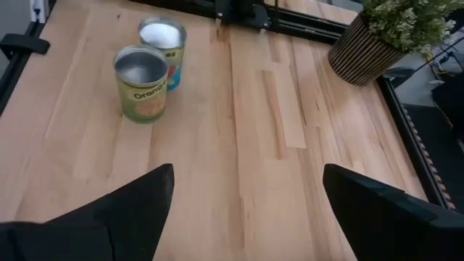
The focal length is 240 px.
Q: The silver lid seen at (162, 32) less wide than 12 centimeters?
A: Yep
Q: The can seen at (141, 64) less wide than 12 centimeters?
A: Yep
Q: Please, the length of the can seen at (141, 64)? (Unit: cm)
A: 11.5
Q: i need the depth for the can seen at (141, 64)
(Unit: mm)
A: 295
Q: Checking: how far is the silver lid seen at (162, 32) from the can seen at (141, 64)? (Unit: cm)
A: 6.9
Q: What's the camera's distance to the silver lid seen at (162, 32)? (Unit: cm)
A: 33.2
